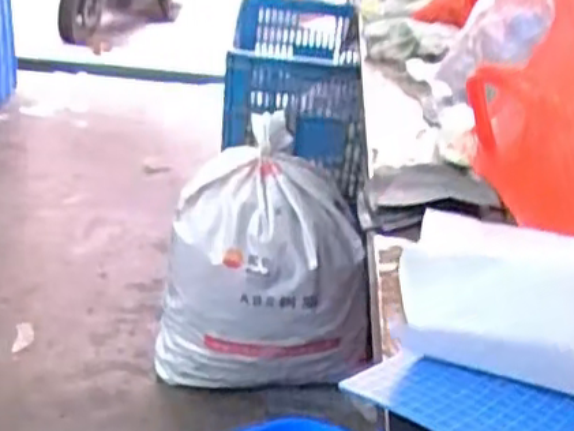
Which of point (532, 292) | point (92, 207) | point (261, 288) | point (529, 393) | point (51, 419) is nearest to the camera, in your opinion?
point (532, 292)

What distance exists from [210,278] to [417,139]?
59.6cm

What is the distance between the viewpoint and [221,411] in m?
1.64

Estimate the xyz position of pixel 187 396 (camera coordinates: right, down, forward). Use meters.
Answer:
(-0.197, 0.358, 1.630)

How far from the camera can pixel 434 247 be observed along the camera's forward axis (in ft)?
1.67

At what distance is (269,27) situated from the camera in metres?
2.14

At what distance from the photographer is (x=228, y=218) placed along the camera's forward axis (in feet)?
4.71

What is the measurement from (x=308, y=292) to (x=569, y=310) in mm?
1049

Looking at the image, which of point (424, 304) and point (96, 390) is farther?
point (96, 390)

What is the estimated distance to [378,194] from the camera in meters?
0.79

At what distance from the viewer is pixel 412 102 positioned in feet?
3.58

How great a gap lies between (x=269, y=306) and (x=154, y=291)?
0.57 meters

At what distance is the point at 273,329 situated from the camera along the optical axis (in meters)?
1.55

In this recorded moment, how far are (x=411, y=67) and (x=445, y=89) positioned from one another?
0.33m

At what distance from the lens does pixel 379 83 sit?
3.892ft

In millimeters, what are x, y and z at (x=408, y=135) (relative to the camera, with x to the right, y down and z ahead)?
(149, -98, 1003)

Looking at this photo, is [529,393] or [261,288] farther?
[261,288]

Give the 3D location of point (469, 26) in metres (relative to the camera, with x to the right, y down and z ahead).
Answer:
(0.197, -0.203, 0.874)

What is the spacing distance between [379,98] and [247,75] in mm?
558

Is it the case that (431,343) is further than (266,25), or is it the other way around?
(266,25)

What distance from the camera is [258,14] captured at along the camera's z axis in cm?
210.5

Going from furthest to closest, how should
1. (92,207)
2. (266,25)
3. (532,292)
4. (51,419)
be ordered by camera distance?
1. (92,207)
2. (266,25)
3. (51,419)
4. (532,292)

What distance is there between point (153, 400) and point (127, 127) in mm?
1092
